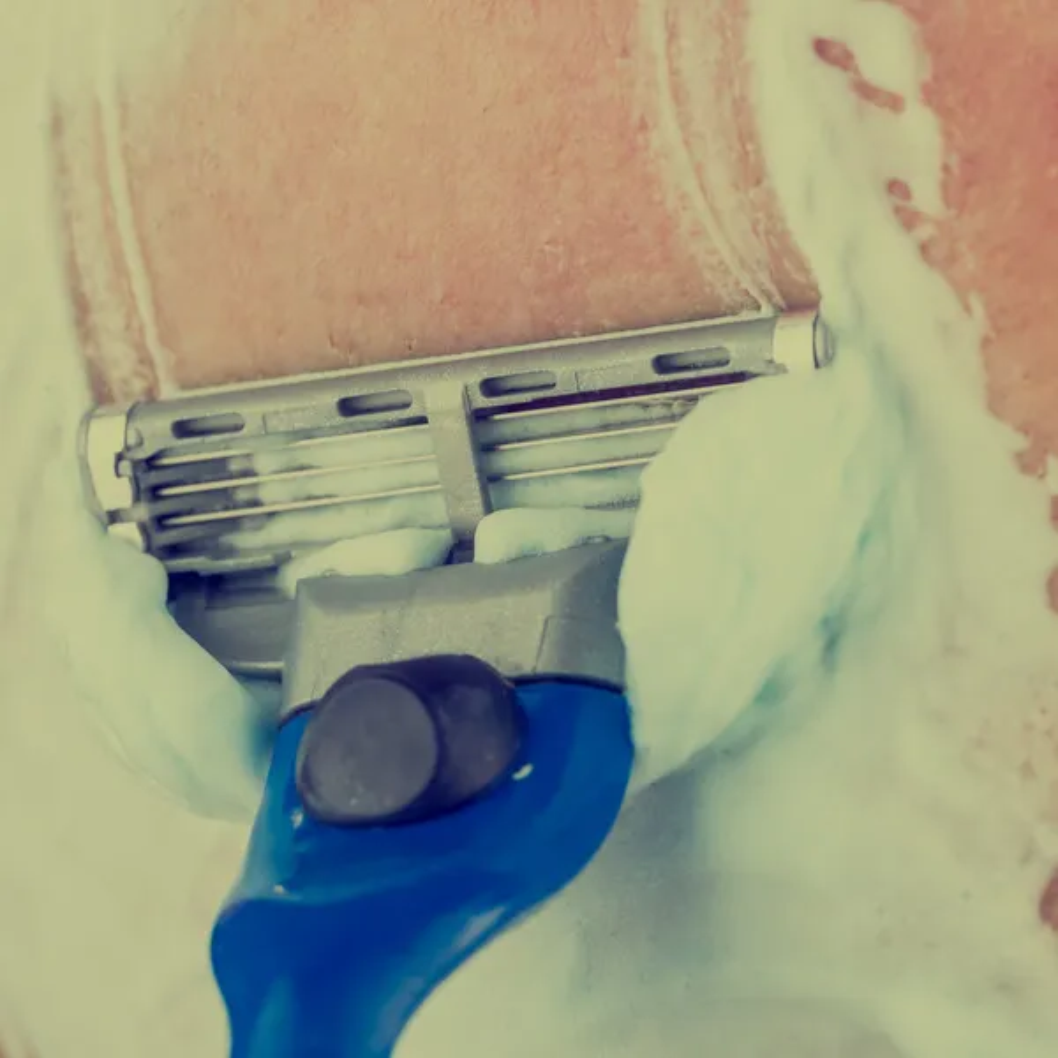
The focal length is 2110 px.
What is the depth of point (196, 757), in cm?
12.0
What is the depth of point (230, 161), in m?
0.13
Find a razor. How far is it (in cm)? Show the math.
Pixel: (415, 656)
Edges: (293, 1053), (499, 350)
Size in the image = sqrt((499 - 293)**2 + (1053 - 350)**2) = 733 px
True size ~ 3.9 cm
Depth = focal length * true size / size in the image = 2110 * 3.9 / 733 = 11.2 cm
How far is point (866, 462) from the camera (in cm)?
11.5
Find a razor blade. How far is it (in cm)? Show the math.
Pixel: (399, 455)
Edges: (108, 529), (827, 344)
Size in the image = sqrt((827 - 108)**2 + (529 - 344)**2) = 742 px
True size ~ 4.3 cm
Depth = focal length * true size / size in the image = 2110 * 4.3 / 742 = 12.2 cm
